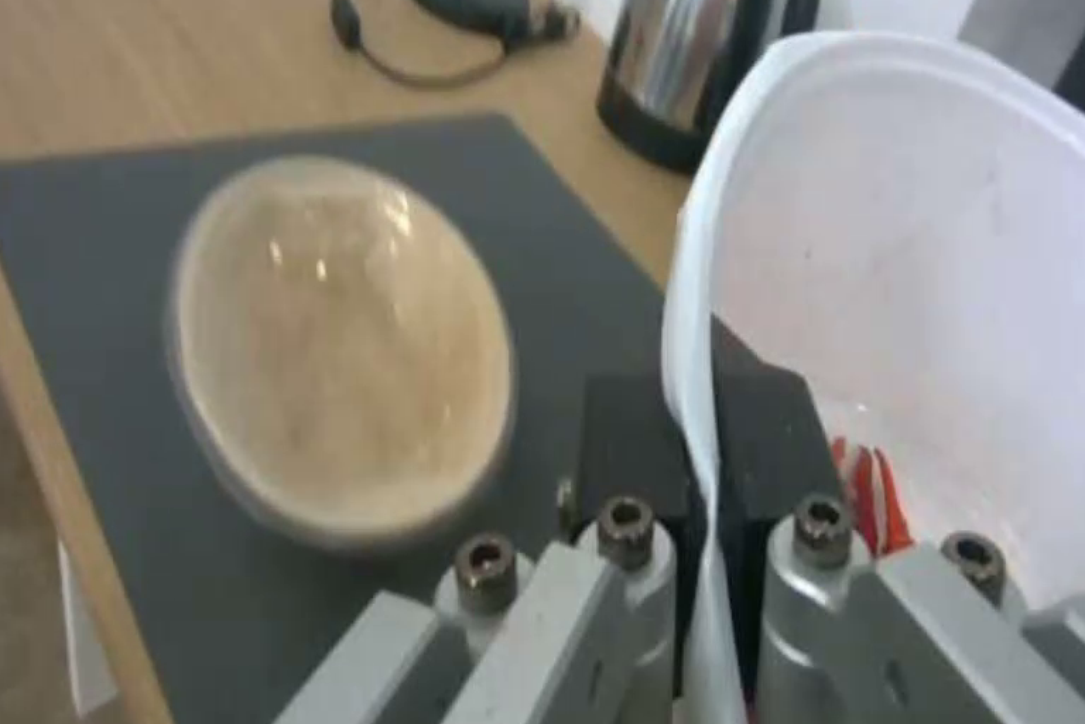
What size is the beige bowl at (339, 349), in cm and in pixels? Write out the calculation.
True span ≈ 19.6 cm
Opposite edges: (249, 168), (428, 527)
Apparent span = √((428 − 249)² + (527 − 168)²) = 401 px
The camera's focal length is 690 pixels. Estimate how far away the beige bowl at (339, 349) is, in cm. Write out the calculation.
Distance = focal length × true span / apparent span = 690 × 19.6 / 401 = 33.7 cm
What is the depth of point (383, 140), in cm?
56.6
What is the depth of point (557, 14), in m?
0.849
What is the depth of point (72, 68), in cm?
48.8
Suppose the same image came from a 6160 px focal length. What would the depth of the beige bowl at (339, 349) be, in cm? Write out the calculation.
Distance = focal length × true span / apparent span = 6160 × 19.6 / 401 = 301.1 cm
